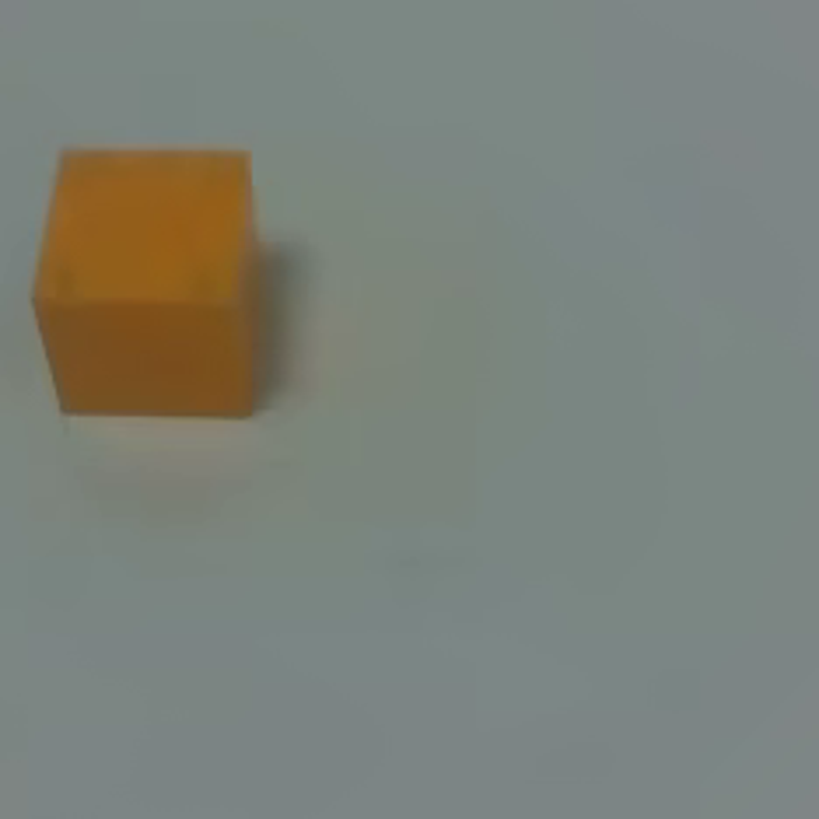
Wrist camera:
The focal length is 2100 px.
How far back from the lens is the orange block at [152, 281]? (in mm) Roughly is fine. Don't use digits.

four hundred ten millimetres

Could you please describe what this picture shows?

The picture shows a single orange cube resting on a plain, greyish surface, with a soft shadow beside it.

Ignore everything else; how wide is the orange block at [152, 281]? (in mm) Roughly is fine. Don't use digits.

forty-six millimetres

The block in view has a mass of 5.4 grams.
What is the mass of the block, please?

The block has a mass of 5.4 grams.

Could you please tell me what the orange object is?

An orange cube-shaped block.

